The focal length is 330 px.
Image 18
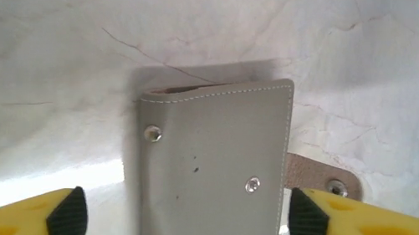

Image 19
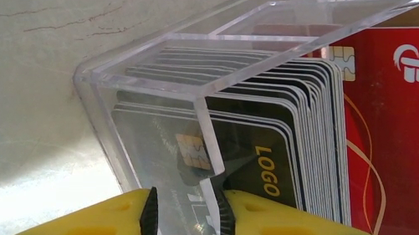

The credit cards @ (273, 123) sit 39mm from the gripper's fingertips.
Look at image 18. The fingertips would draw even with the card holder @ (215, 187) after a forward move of 47mm.
